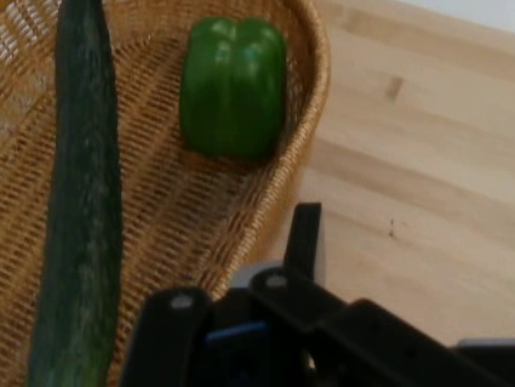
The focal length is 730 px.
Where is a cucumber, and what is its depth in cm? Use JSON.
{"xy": [75, 325], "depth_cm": 34.8}
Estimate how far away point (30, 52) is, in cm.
53.5
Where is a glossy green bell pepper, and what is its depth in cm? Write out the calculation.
Location: (234, 70)
Edge pixels: (230, 156), (235, 20)
Size in pixels = √((235 - 230)² + (156 - 20)²) = 136 px
Physical size ≈ 8.7 cm
Distance from the camera = focal length · physical size / size in pixels = 730 · 8.7 / 136 = 46.7 cm
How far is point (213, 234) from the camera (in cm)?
46.7
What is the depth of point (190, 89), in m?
0.45
